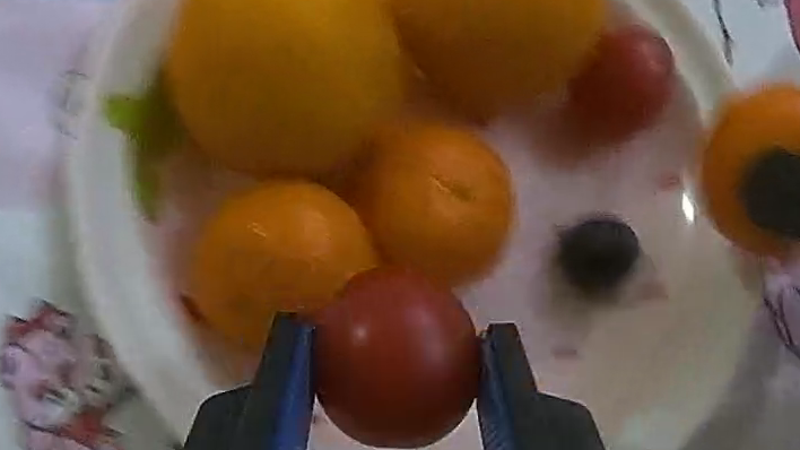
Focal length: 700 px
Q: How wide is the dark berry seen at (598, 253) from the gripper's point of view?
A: 2.3 cm
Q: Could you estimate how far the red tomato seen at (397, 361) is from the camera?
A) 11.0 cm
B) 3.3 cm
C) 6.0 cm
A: A
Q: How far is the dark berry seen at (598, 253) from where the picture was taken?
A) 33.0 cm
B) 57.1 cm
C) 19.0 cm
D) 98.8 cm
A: C
